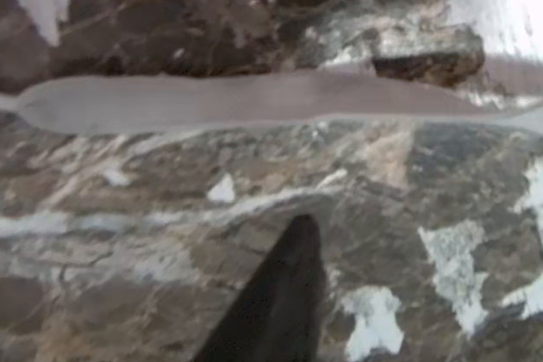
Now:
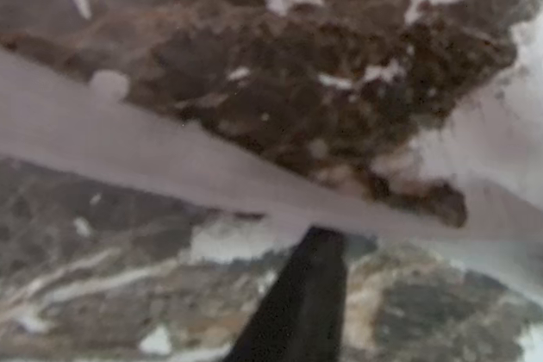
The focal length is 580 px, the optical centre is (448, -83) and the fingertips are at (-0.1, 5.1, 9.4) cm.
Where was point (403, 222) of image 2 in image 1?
[433, 67]
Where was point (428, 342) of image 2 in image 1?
[452, 179]
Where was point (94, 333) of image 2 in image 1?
[169, 184]
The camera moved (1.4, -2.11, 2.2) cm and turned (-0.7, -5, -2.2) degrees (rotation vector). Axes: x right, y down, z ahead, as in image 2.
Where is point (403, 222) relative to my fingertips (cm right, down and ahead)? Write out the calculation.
In image 1: (433, 67)
Lens distortion: small
Corrected for the turn = (433, 67) rotated by (0.7, 5, 2.2) degrees = (478, 60)
Disparity in y = 60 − 222 = -162 px
Pixels from centre = 60 − (-83) = 143 px
Depth = (focal length × move down − pixels from centre × move ahead) ÷ disparity = (580 × (-2.11) − 143 × 2.2) ÷ (-162) = (-1223.8 − 314.6) ÷ (-162) = -1538.4 ÷ (-162) = 9.5 cm
Right of the camera ≈ -0.7 cm
Down from the camera ≈ 4.7 cm
Offset = (right, down, depth) − fingertips = (-0.7, 4.7, 9.5) − (-0.1, 5.1, 9.4) = (-0.6, -0.4, 0.1) cm
Would closing now pinch that exact spot? yes
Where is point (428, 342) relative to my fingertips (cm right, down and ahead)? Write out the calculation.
In image 1: (452, 179)
Lens distortion: small
Corrected for the turn = (452, 179) rotated by (0.7, 5, 2.2) degrees = (493, 172)
Disparity in y = 172 − 342 = -170 px
Pixels from centre = 172 − (-83) = 255 px
Depth = (focal length × move down − pixels from centre × move ahead) ÷ disparity = (580 × (-2.11) − 255 × 2.2) ÷ (-170) = (-1223.8 − 561) ÷ (-170) = -1784.8 ÷ (-170) = 10.5 cm
Right of the camera ≈ -0.3 cm
Down from the camera ≈ 7.2 cm
Offset = (right, down, depth) − fingertips = (-0.3, 7.2, 10.5) − (-0.1, 5.1, 9.4) = (-0.2, 2.1, 1.1) cm
Would closing now pinch that exact spot? no
